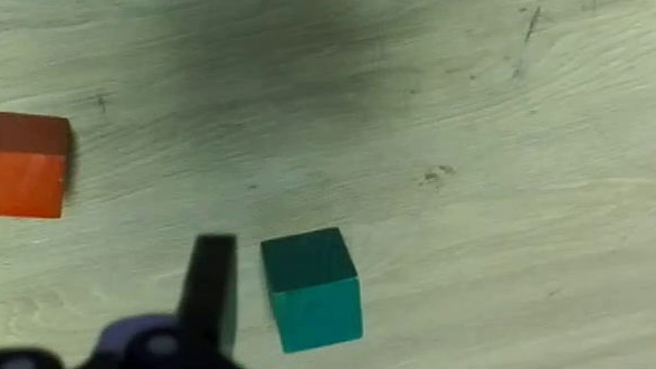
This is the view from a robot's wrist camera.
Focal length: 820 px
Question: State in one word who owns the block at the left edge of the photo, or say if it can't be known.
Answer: Unknown

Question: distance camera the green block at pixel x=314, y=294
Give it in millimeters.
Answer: 464

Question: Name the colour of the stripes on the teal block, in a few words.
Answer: It has no stripes; it's plain.

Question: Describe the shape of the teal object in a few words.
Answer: A cube-like block.

